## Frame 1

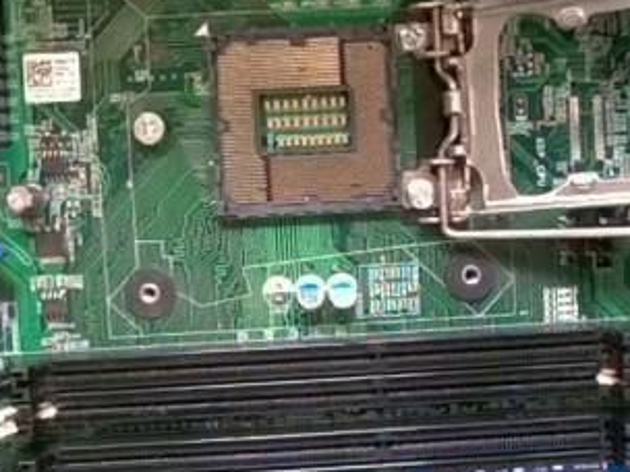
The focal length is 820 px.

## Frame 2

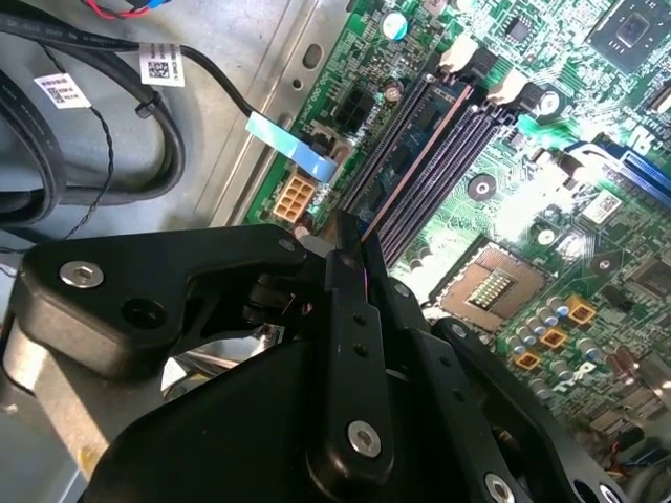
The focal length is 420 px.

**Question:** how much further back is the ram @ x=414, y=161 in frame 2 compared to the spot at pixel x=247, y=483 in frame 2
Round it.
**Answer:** The ram @ x=414, y=161 in frame 2 is more remote from the camera than the spot at pixel x=247, y=483 in frame 2 by 10cm.

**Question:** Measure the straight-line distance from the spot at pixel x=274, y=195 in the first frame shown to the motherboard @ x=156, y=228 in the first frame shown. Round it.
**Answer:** Between the spot at pixel x=274, y=195 in the first frame shown and the motherboard @ x=156, y=228 in the first frame shown, the distance is 3cm.

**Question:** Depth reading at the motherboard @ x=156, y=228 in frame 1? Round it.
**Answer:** Looking through the camera, the motherboard @ x=156, y=228 in frame 1 is about 19cm away.

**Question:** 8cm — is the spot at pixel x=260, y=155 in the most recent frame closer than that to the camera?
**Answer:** No

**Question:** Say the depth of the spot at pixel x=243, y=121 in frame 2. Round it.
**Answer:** The z-distance from the camera to the spot at pixel x=243, y=121 in frame 2 is 17cm.

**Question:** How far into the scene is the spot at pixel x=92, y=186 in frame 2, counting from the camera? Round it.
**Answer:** The distance from the camera to the spot at pixel x=92, y=186 in frame 2 is 18cm.

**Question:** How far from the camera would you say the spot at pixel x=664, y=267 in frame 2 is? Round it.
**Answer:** Along the camera's viewing axis, the spot at pixel x=664, y=267 in frame 2 is 19cm out.

